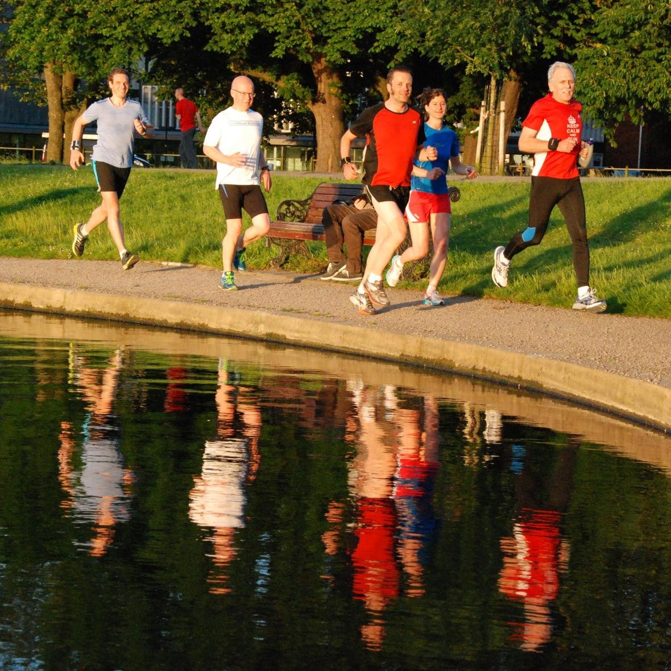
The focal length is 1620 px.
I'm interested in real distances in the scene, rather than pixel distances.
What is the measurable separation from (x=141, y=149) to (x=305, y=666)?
75539 millimetres

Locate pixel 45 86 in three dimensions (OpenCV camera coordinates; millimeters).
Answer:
(-11451, -9836, 63938)

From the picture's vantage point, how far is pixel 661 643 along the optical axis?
4773 mm

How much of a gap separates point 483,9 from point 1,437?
3167 centimetres

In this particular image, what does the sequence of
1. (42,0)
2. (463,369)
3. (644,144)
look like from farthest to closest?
(644,144) → (42,0) → (463,369)

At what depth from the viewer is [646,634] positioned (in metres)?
4.85

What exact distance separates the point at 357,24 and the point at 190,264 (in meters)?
26.4

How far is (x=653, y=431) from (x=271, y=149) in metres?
67.5

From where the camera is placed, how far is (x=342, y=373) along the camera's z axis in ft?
35.8

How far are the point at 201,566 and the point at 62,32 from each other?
44.6 metres

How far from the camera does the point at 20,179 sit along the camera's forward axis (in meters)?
30.0

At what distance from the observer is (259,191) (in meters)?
14.7

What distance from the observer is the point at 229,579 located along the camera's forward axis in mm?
5340

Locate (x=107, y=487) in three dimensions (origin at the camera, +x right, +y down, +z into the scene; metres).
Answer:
(-0.96, 0.64, 6.79)

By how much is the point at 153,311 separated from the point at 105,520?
7763 millimetres

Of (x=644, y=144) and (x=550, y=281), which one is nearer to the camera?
(x=550, y=281)

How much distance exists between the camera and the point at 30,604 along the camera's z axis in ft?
16.4

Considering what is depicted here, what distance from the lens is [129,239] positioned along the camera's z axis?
20.5 m

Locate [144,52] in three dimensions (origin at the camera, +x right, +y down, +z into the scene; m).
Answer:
(-5.79, -8.58, 49.16)

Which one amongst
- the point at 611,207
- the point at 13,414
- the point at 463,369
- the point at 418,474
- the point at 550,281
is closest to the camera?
the point at 418,474

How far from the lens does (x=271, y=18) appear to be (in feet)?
147

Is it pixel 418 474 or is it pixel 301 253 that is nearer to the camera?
pixel 418 474

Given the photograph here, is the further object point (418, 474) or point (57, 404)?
point (57, 404)
